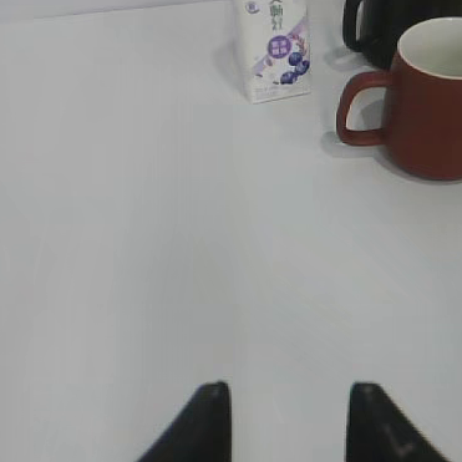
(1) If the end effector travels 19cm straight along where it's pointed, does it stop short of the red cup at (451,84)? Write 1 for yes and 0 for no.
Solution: 1
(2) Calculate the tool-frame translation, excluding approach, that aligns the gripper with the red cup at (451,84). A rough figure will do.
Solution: It's 11cm right and 4cm up in the gripper's frame.
